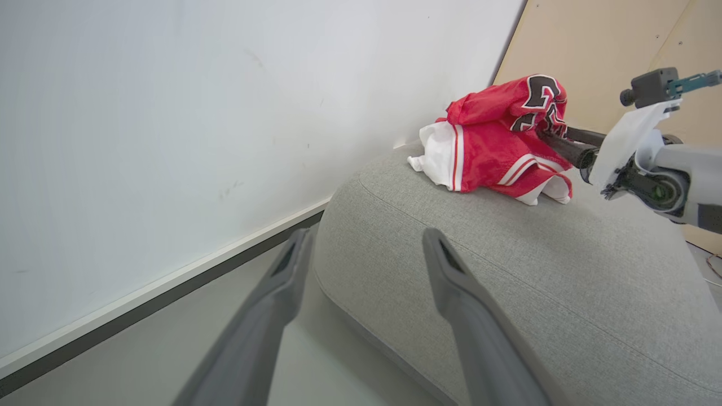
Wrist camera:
Along the camera's viewing axis, the surface at column 555, row 109 is 34.4 centimetres out.
The surface at column 414, row 363 appears at a camera distance of 42.3 centimetres.
The z-distance from the camera to the wood panel at column 598, row 44 is 118.2 centimetres.
The white wall at column 168, row 112 is at a depth of 37.7 centimetres.
The actual distance between the seat at column 563, row 271 and the white wall at column 168, row 112 is close to 54.9 centimetres.
The distance between the lens and the surface at column 133, row 146 is 36.3 centimetres.
The distance from the camera to the seat at column 563, row 271 is 31.3 centimetres.
